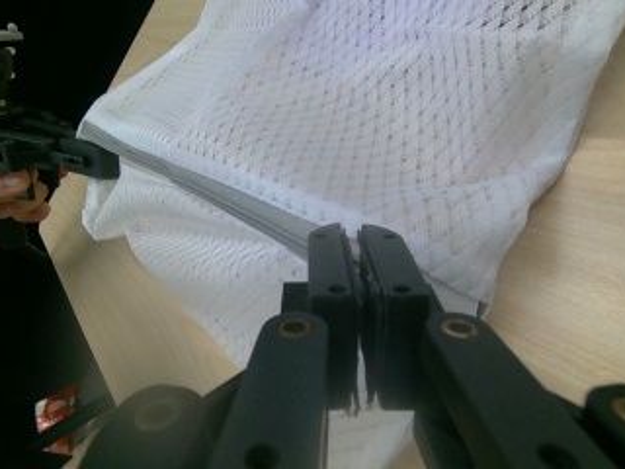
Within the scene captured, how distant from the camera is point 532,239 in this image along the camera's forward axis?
0.446 feet

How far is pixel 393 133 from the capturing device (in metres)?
0.17

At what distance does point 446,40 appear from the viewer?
16.8 centimetres

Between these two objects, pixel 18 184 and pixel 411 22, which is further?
pixel 18 184

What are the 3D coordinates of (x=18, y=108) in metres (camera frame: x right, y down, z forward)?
(-0.182, -0.078, 0.262)

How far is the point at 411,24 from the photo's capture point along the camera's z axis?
0.593 ft

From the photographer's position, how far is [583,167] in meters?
0.13

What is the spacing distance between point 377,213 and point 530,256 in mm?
50

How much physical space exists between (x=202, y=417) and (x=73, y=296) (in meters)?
0.39

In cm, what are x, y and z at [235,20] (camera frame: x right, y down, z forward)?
(-4.8, -13.2, 26.1)

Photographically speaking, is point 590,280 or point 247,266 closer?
point 590,280

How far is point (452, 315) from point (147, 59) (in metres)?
0.48

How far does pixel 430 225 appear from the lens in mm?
129

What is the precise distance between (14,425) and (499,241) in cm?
168.6

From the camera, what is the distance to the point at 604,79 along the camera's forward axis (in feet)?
0.46

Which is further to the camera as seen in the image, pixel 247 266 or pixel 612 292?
pixel 247 266

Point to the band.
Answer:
(291, 223)

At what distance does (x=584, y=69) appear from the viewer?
0.440 feet
